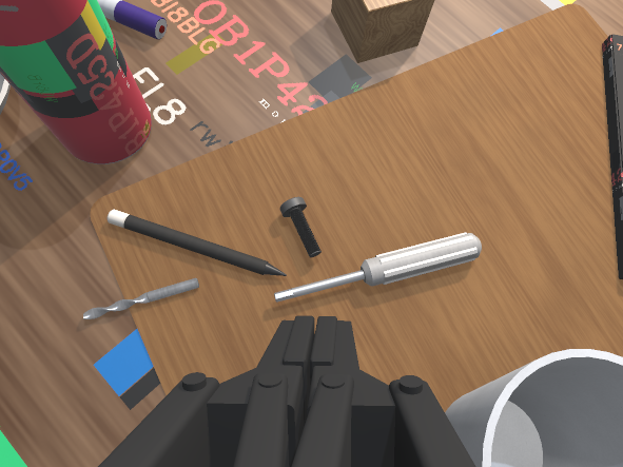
finger alignment to the cup	11.5 centimetres to the right / 8.0 centimetres down
the cube sideways correction	2.6 centimetres to the right
Up/down to aim the jaws at the can (camera frame)	up
the battery from gripper fingertips	27.7 centimetres
the point at (410, 92) horizontal offset from tool tip	4.8 centimetres to the right
three-part fingertip move to the bolt	2.0 centimetres to the left / 0.5 centimetres up / 14.6 centimetres forward
the drill bit at (144, 298) distance from fingertips	15.9 centimetres
